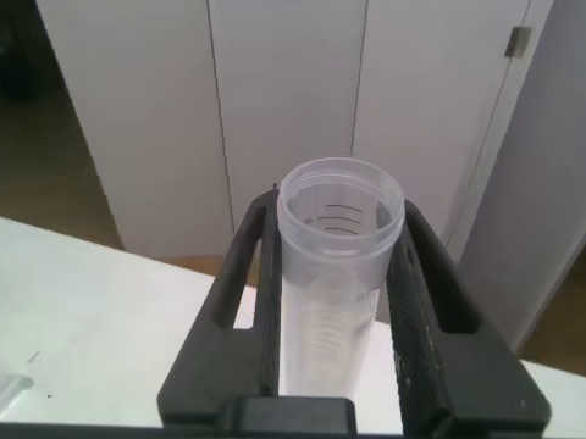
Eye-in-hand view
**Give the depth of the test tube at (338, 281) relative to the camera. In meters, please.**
0.108 meters.

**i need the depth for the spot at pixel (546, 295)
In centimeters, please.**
95.3 centimeters.

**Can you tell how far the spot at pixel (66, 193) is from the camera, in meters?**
1.909 meters.

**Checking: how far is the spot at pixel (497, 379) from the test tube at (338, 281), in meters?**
0.048 meters.

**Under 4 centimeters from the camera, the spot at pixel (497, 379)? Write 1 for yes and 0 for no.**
0

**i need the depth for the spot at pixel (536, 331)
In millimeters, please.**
1198 millimeters.

